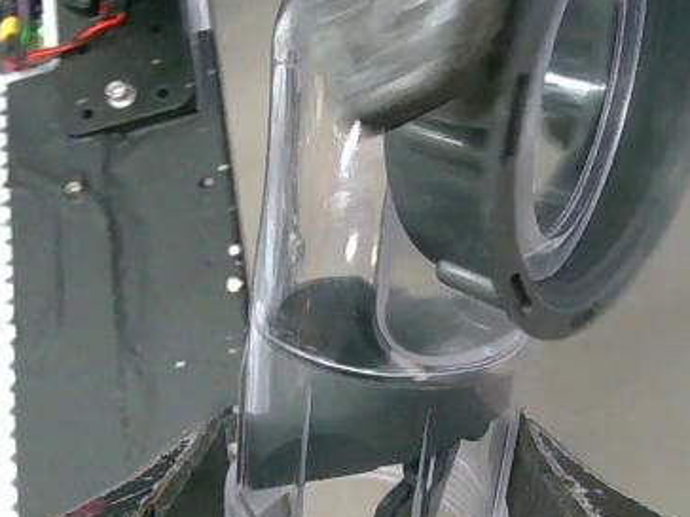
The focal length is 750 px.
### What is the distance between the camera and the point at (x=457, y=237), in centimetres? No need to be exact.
10 centimetres, roughly.

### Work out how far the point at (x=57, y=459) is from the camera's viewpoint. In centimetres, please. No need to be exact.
It's about 33 centimetres away.

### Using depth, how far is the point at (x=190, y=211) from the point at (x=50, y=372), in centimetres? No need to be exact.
approx 10 centimetres

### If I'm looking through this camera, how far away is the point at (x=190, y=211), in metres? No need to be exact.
The point at (x=190, y=211) sits about 0.37 metres away.

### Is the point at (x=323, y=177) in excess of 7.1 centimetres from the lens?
yes

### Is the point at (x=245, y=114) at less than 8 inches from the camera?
no

